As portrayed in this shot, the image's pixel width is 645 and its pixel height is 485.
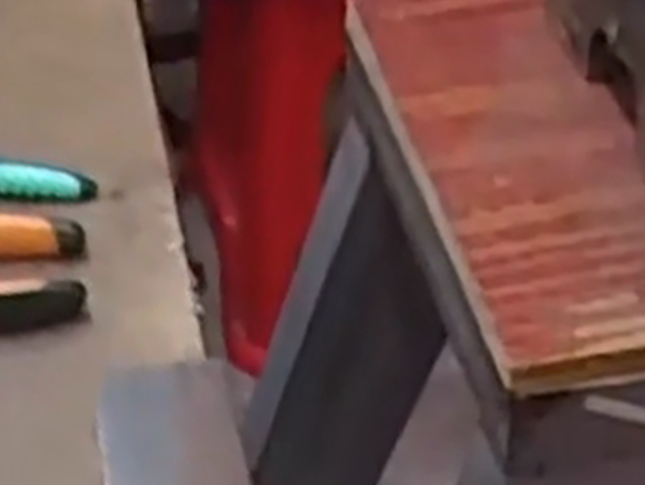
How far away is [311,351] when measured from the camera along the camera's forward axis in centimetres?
96.7

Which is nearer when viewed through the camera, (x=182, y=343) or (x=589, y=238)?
(x=182, y=343)

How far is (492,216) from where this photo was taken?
2.152ft

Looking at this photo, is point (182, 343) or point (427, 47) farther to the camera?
point (427, 47)

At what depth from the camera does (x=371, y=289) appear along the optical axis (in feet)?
3.044

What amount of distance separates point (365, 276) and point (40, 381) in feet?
1.323

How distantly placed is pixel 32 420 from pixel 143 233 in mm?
110

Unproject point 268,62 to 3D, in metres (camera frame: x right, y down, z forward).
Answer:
(-0.053, -0.172, 1.428)

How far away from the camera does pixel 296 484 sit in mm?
1041

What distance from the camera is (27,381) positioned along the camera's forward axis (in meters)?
0.539

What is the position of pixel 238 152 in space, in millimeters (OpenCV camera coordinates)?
(-88, -93, 1534)

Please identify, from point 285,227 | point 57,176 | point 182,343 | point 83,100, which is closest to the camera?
point 182,343

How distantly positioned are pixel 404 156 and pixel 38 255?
0.716ft

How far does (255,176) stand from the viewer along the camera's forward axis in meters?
1.551

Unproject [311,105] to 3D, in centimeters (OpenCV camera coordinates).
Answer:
(-1.2, -13.5, 147.1)

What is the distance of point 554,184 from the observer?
0.674m

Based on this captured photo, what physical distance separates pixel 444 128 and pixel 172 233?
17.2 centimetres

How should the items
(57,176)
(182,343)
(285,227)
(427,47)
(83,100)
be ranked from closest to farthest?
(182,343) → (57,176) → (83,100) → (427,47) → (285,227)

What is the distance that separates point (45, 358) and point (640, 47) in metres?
0.302

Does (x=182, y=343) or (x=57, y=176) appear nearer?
(x=182, y=343)

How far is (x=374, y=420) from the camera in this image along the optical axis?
1.013 metres

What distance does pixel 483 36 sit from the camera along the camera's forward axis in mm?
789

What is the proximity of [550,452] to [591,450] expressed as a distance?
0.060ft
